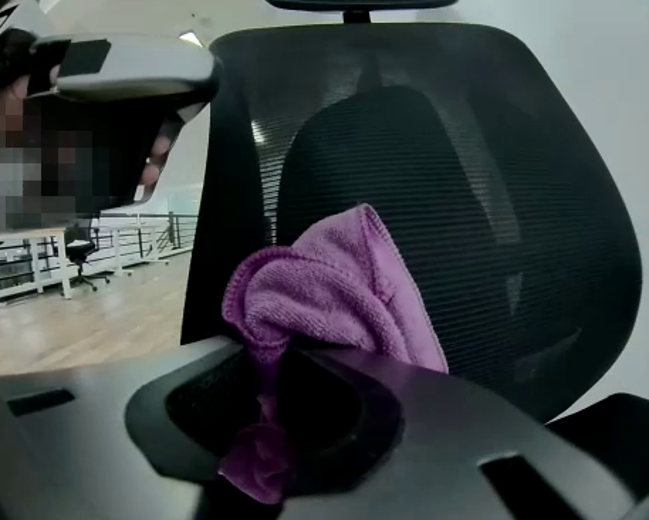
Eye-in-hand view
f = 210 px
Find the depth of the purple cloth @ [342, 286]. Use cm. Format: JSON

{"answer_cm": 9.3}

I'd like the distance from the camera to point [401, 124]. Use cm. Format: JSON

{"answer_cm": 16.1}

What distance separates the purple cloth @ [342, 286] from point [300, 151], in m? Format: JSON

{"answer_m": 0.120}

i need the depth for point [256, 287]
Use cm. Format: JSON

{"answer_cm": 9.2}

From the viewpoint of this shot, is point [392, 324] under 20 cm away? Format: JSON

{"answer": true}

